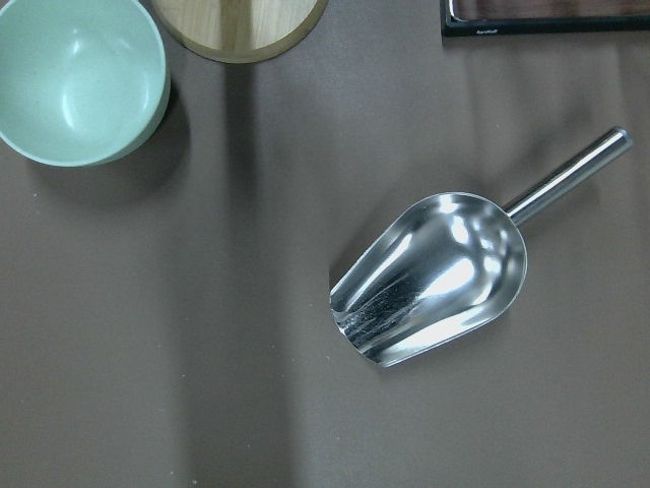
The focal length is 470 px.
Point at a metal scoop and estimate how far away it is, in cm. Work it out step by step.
Pixel: (443, 271)
Edges: (464, 193), (516, 296)
Apparent size = √((516 - 464)² + (296 - 193)²) = 115 px
Physical size ≈ 7.9 cm
Distance = focal length × physical size / apparent size = 470 × 7.9 / 115 = 32.3 cm
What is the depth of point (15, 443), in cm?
37.3
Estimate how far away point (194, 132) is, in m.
0.377
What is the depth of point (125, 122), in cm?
37.2
